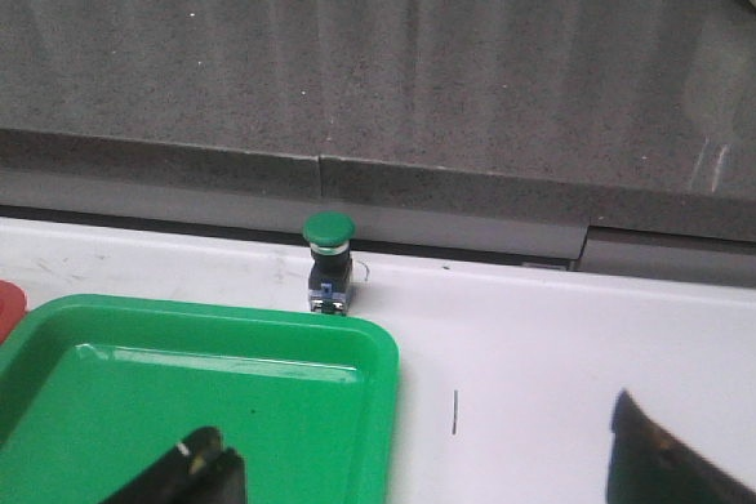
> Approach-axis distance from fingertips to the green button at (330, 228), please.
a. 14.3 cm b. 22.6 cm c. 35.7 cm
c
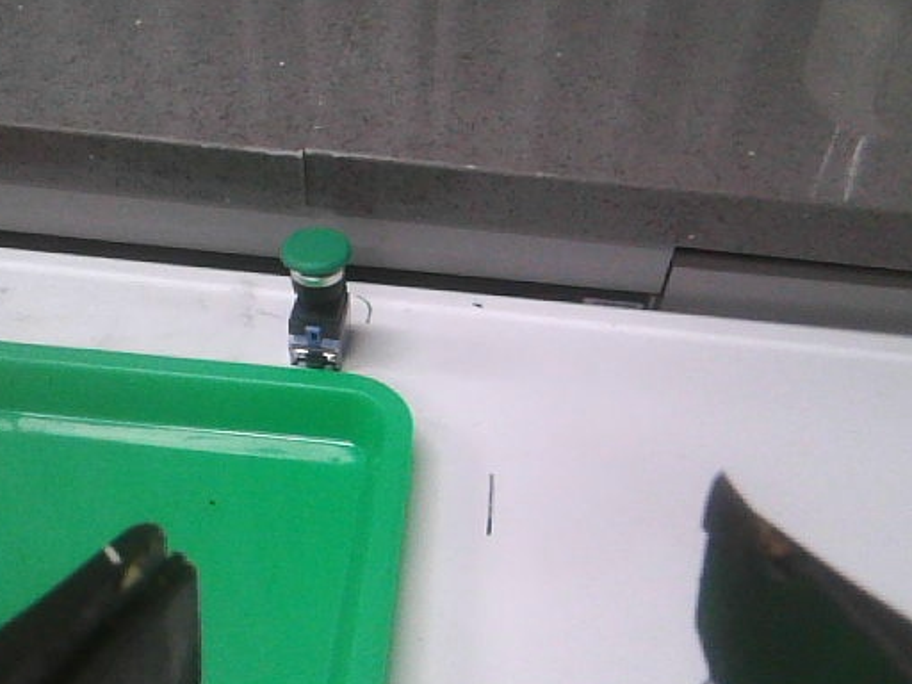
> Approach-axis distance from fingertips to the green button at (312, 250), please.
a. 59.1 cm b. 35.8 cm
b
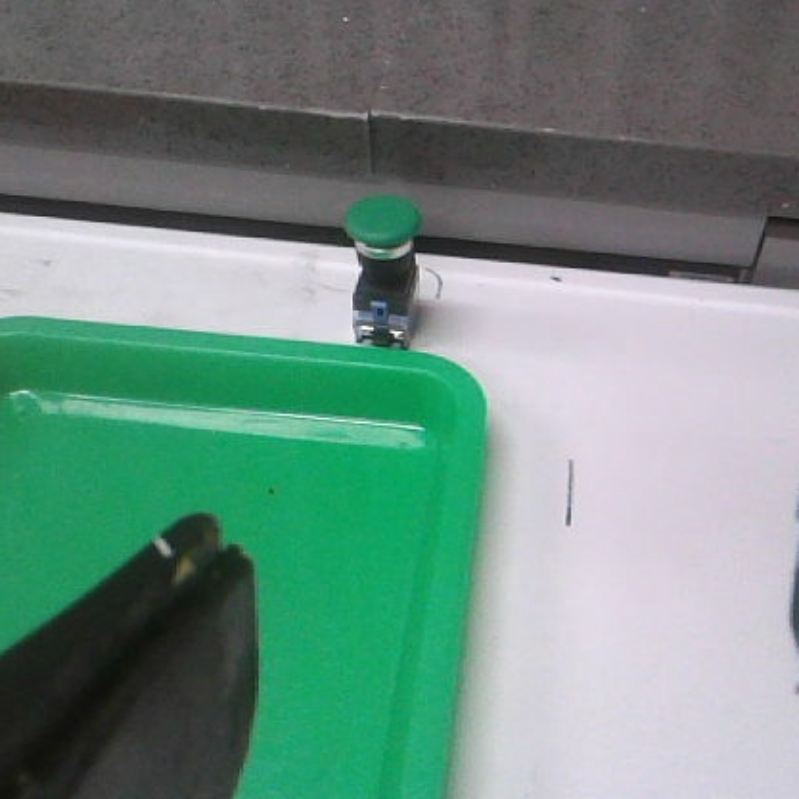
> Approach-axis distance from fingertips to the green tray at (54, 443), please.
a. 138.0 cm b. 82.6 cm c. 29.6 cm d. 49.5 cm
c
